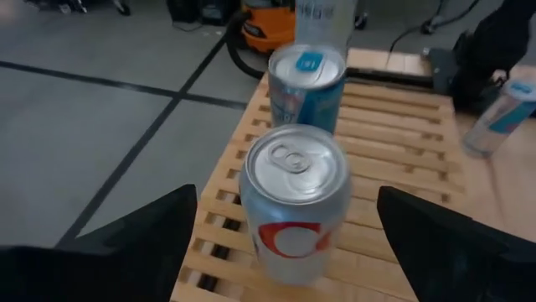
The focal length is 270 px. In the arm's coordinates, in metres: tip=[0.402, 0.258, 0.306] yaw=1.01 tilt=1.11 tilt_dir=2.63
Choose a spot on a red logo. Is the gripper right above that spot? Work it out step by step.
Red logo: at (273, 235)
Spot straight below the gripper: (297, 242)
Offset right in the picture ≈ -0.013 m
Offset up in the picture ≈ 0.005 m
Picture right, in the arm's axes = (cos(yaw), sin(yaw)) = (cos(1.01), sin(1.01)) = (0.532, 0.847)
Picture up, in the arm's axes = (-sin(yaw), cos(yaw)) = (-0.847, 0.532)
Move = offset right · picture right + offset up · picture up = -0.013 · (0.532, 0.847) + 0.005 · (-0.847, 0.532) = (-0.011, -0.008) m
Goal = tip + move = (0.402, 0.258) + (-0.011, -0.008) = (0.391, 0.250) m
Length of the move = √((-0.011)² + (-0.008)²) = 0.014 m
Lined up (within 0.02 m)? 0.014 < 0.02, so yes
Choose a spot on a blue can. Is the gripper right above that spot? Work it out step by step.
Blue can: at (307, 84)
Spot straight below the gripper: (297, 242)
Offset right in the picture ≈ 0.012 m
Offset up in the picture ≈ 0.086 m
Picture right, in the arm's axes = (cos(yaw), sin(yaw)) = (cos(1.01), sin(1.01)) = (0.532, 0.847)
Picture up, in the arm's axes = (-sin(yaw), cos(yaw)) = (-0.847, 0.532)
Move = offset right · picture right + offset up · picture up = 0.012 · (0.532, 0.847) + 0.086 · (-0.847, 0.532) = (-0.066, 0.056) m
Goal = tip + move = (0.402, 0.258) + (-0.066, 0.056) = (0.336, 0.314) m
Length of the move = √((-0.066)² + 0.056²) = 0.087 m
Lined up (within 0.02 m)? 0.087 ≥ 0.02, so no
